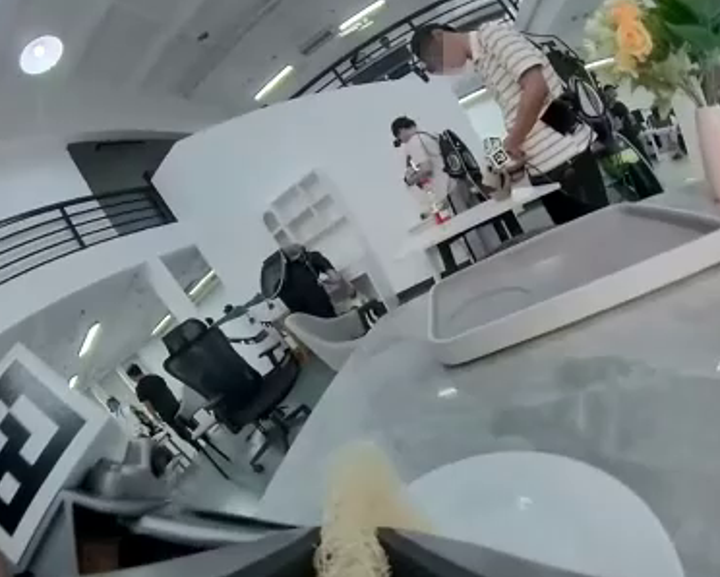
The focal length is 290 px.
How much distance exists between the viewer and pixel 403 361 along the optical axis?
33.3 cm

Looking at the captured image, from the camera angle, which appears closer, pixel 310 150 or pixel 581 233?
pixel 581 233

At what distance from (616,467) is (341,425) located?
0.770ft

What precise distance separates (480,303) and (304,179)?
3.54m

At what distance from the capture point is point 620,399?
0.417 feet

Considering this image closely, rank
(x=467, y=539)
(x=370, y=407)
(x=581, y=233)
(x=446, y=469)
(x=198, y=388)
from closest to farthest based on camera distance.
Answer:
1. (x=467, y=539)
2. (x=446, y=469)
3. (x=370, y=407)
4. (x=581, y=233)
5. (x=198, y=388)

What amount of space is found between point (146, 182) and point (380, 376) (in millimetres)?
5364

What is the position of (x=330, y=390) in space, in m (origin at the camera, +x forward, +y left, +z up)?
(0.373, 0.041, -0.134)

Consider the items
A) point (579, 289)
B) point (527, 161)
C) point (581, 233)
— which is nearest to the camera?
point (579, 289)

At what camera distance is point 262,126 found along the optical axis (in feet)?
11.51

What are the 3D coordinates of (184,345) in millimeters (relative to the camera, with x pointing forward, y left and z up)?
(1751, 1162, -320)

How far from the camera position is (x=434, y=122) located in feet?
10.26

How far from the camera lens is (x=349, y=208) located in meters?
3.47

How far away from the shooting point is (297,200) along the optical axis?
358.3cm

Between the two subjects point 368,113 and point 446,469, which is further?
point 368,113

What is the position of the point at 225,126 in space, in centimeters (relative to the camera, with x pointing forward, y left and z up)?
(361.7, 167.2, 216.7)

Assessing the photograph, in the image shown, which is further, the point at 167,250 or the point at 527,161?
the point at 167,250

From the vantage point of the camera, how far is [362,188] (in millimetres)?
3399

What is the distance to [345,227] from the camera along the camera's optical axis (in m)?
3.52

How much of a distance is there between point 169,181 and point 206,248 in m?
1.21

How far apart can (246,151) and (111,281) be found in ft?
7.49

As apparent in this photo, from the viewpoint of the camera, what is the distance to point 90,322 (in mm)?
3278

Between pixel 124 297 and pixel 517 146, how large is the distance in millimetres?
4753
